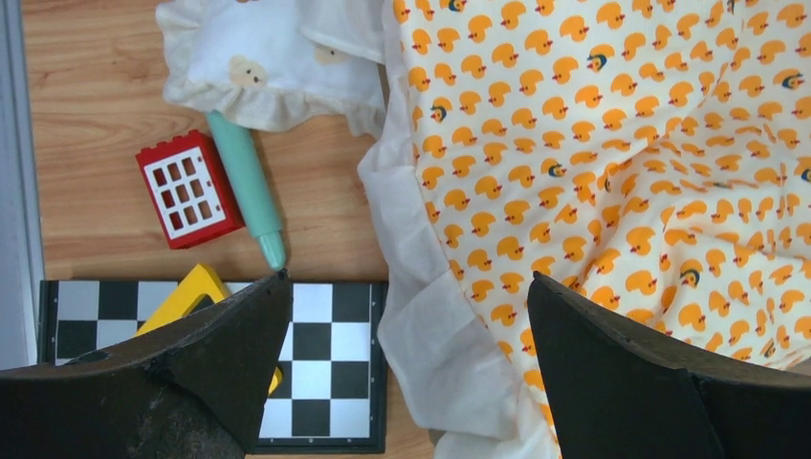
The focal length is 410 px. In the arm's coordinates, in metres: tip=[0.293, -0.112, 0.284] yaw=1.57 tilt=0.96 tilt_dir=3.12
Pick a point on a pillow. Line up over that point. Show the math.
Pillow: at (252, 72)
Where the gripper would land: (403, 272)
Gap right in the picture ~ -0.134 m
Gap up in the picture ~ 0.173 m
Picture right, in the arm's axes = (cos(yaw), sin(yaw)) = (cos(1.57), sin(1.57)) = (0.001, 1.000)
Picture up, in the arm's axes = (-sin(yaw), cos(yaw)) = (-1.000, 0.001)
Move = gap right * picture right + gap up * picture up = -0.134 * (0.001, 1.000) + 0.173 * (-1.000, 0.001) = (-0.173, -0.134) m
Goal = tip + move = (0.293, -0.112) + (-0.173, -0.134) = (0.120, -0.246) m
Length of the move = sqrt((-0.173)**2 + (-0.134)**2) = 0.219 m
Lined up to begin with (within 0.02 m)? 0.219 >= 0.02, so no
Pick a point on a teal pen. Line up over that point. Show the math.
Teal pen: at (231, 136)
Where the gripper would land: (403, 272)
Gap right in the picture ~ -0.160 m
Gap up in the picture ~ 0.122 m
Picture right, in the arm's axes = (cos(yaw), sin(yaw)) = (cos(1.57), sin(1.57)) = (0.001, 1.000)
Picture up, in the arm's axes = (-sin(yaw), cos(yaw)) = (-1.000, 0.001)
Move = gap right * picture right + gap up * picture up = -0.160 * (0.001, 1.000) + 0.122 * (-1.000, 0.001) = (-0.122, -0.160) m
Goal = tip + move = (0.293, -0.112) + (-0.122, -0.160) = (0.171, -0.272) m
Length of the move = sqrt((-0.122)**2 + (-0.160)**2) = 0.201 m
Lined up to begin with (within 0.02 m)? 0.201 >= 0.02, so no
